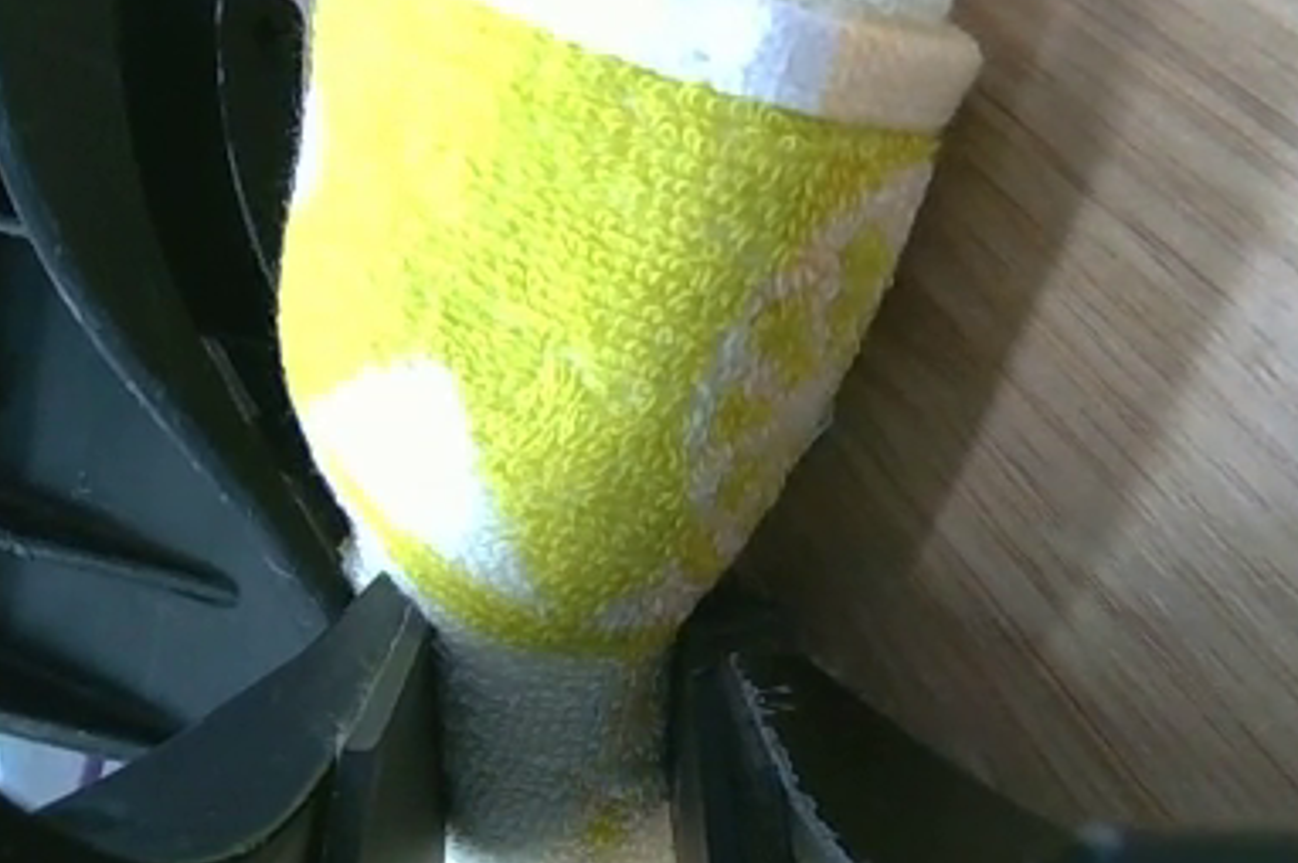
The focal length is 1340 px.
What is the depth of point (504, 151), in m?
0.10
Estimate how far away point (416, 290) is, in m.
0.11
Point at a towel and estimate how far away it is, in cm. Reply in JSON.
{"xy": [643, 62], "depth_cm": 9.3}
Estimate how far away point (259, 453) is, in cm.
16.3
